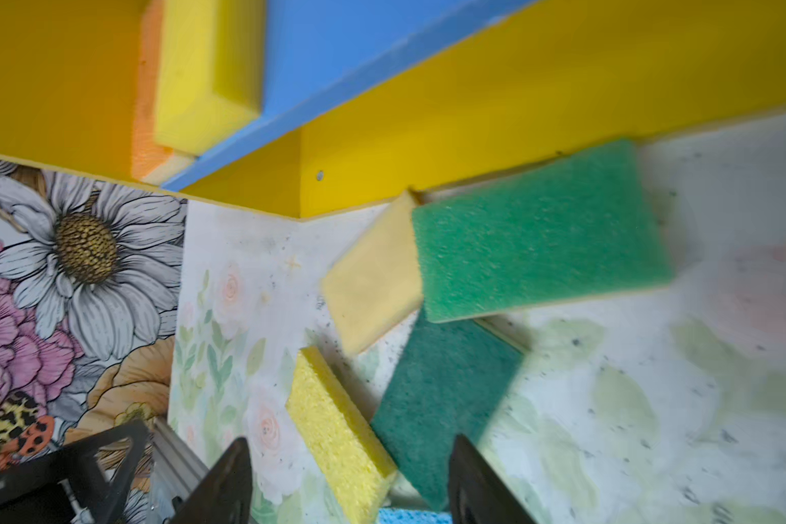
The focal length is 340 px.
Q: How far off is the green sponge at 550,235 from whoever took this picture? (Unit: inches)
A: 7.1in.
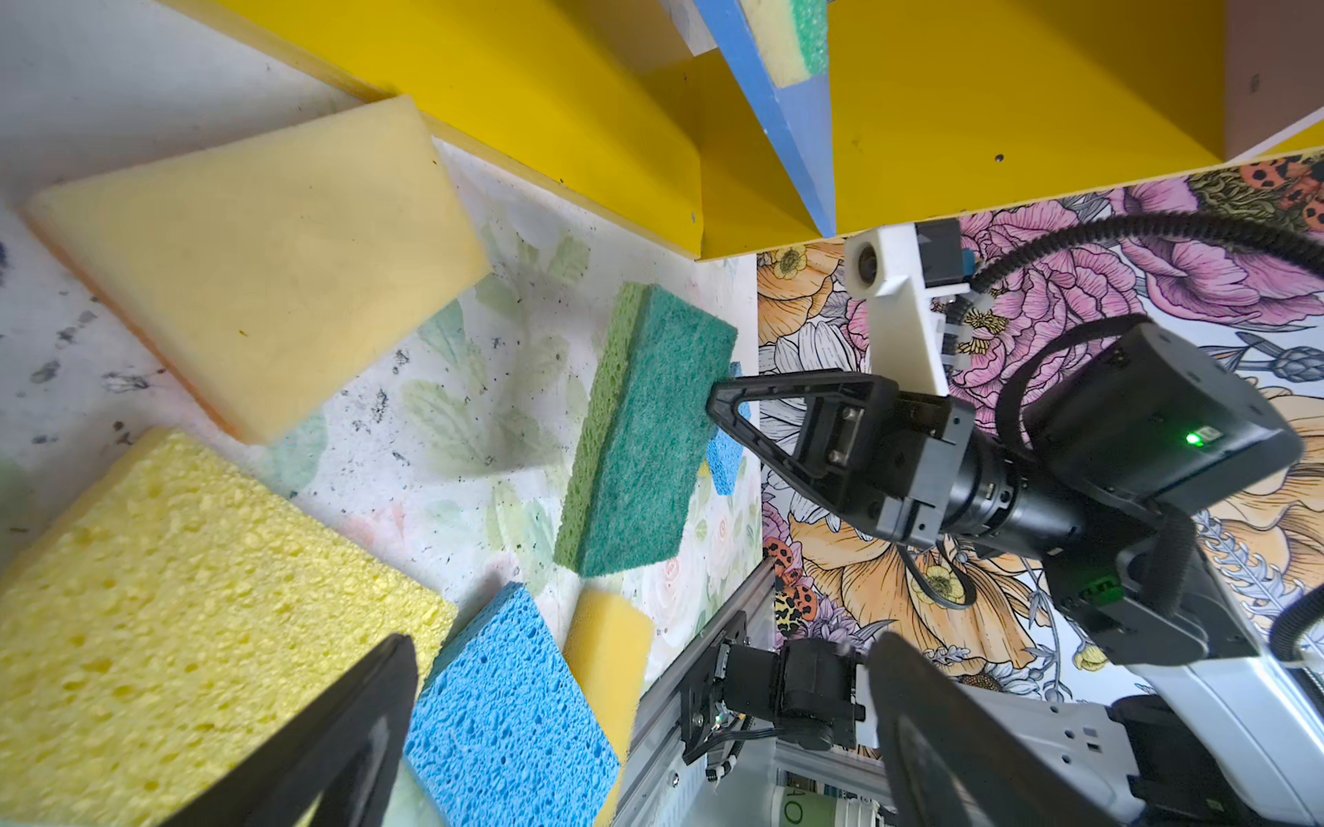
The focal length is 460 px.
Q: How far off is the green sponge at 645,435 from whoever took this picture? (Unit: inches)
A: 7.9in.
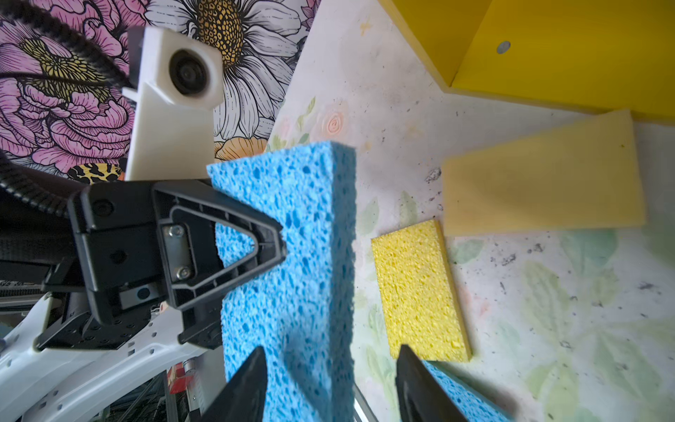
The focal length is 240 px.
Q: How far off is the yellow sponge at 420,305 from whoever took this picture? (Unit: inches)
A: 9.1in.
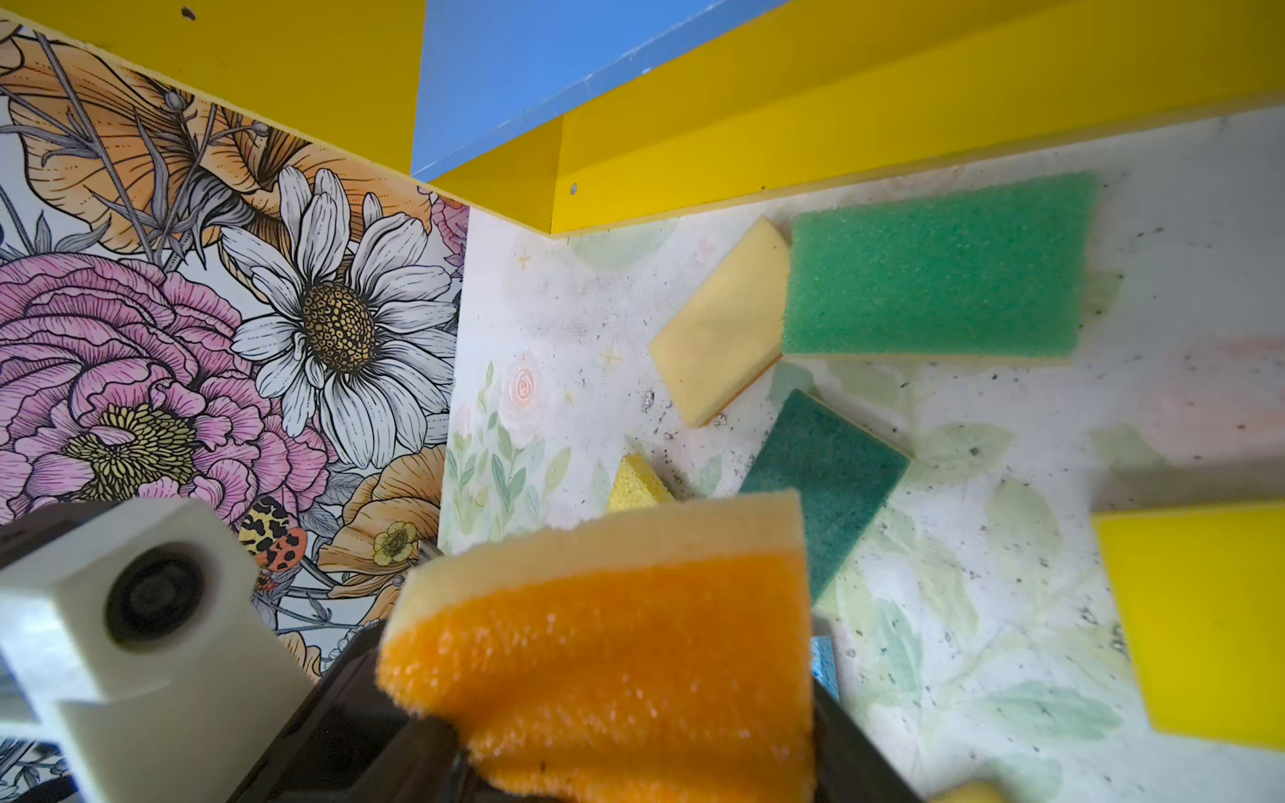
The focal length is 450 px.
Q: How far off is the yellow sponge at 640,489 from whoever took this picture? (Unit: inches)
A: 12.8in.
